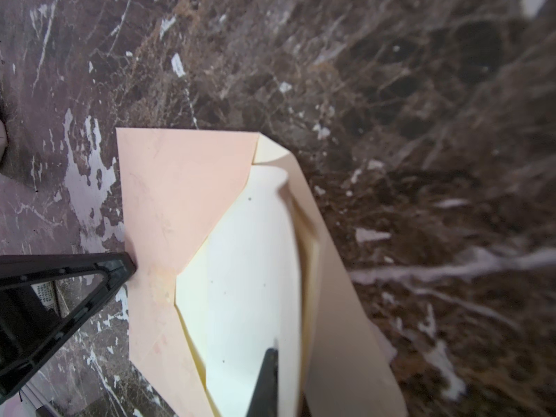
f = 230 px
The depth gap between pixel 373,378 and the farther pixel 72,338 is 18.0 cm.
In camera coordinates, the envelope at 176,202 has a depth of 12.4 cm.
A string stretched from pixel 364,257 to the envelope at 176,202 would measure 9.6 cm.
